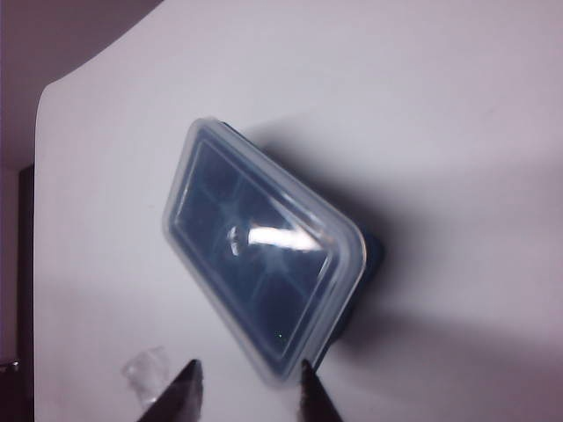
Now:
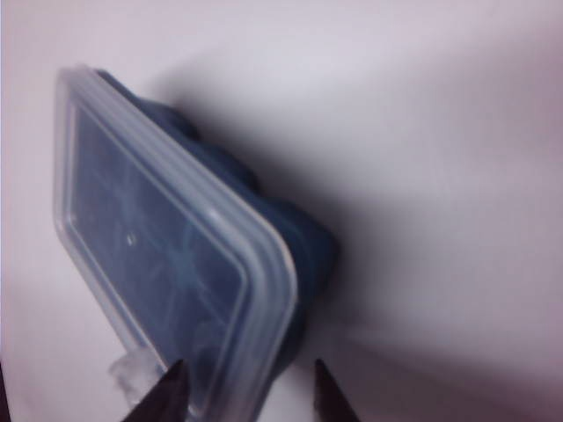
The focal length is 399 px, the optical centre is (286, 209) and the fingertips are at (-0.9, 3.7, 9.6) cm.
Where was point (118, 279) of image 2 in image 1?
[215, 266]
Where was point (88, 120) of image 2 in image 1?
[210, 151]
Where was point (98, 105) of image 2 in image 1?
[223, 140]
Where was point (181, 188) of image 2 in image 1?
[285, 195]
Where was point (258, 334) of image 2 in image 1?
[332, 298]
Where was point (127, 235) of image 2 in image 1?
[227, 234]
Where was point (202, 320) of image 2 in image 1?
[286, 293]
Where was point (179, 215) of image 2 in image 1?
[278, 216]
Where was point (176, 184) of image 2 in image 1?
[281, 193]
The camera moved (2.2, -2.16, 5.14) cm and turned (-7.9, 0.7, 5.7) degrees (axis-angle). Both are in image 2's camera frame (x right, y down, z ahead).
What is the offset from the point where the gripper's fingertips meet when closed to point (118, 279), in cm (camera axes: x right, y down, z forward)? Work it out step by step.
Same point in image 1: (215, 266)
Lens distortion: small
Without the rotation = (215, 266) rotated by (7.9, -0.7, -5.7) degrees = (214, 218)
Shift in x = 214 − 118 = 96 px
Pixels from centre = 214 − 286 = -72 px
Depth = (focal length × move right − pixels from centre × move ahead) / shift = (399 × 2.2 − (-72) × 5.14) / 96 = (877.8 − (-370.08)) / 96 = 1247.88 / 96 = 13.0 cm
Right of the camera = (x − centre x) × depth / focal length = (118 − 286) × 13.0 / 399 = -5.5 cm
Down from the camera = (y − centre y) × depth / focal length = (279 − 209) × 13.0 / 399 = 2.3 cm
Offset = (right, down, depth) − fingertips = (-5.5, 2.3, 13.0) − (-0.9, 3.7, 9.6) = (-4.6, -1.4, 3.4) cm
Between the fingers? no
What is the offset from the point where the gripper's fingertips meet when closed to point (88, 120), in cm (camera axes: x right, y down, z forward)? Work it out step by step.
Same point in image 1: (210, 151)
Lens distortion: small
Without the rotation = (210, 151) rotated by (7.9, -0.7, -5.7) degrees = (194, 102)
Shift in x = 194 − 88 = 106 px
Pixels from centre = 194 − 286 = -92 px
Depth = (focal length × move right − pixels from centre × move ahead) / shift = (399 × 2.2 − (-92) × 5.14) / 106 = (877.8 − (-472.88)) / 106 = 1350.68 / 106 = 12.7 cm
Right of the camera = (x − centre x) × depth / focal length = (88 − 286) × 12.7 / 399 = -6.3 cm
Down from the camera = (y − centre y) × depth / focal length = (120 − 209) × 12.7 / 399 = -2.8 cm
Offset = (right, down, depth) − fingertips = (-6.3, -2.8, 12.7) − (-0.9, 3.7, 9.6) = (-5.4, -6.5, 3.1) cm
Between the fingers? no
